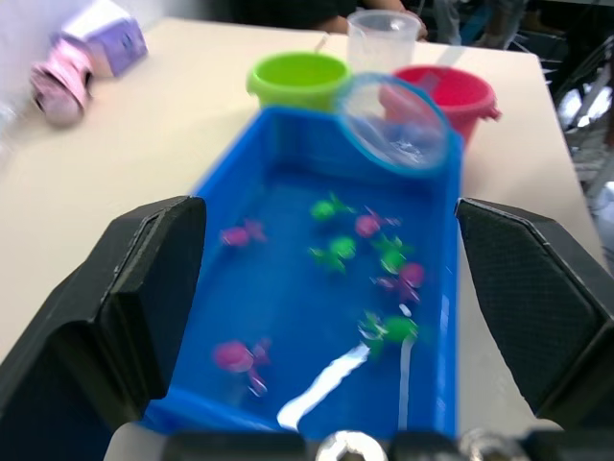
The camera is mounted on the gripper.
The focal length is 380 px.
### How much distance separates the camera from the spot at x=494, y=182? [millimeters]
403 mm, roughly.

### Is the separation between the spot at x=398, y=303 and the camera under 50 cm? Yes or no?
Yes

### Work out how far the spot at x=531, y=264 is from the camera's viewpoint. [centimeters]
Approximately 6.8 cm.

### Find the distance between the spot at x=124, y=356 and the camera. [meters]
I'd say 0.060 m.

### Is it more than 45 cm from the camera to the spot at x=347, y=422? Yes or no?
No

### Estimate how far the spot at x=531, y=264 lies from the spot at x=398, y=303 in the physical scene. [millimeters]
Estimated: 209 mm.

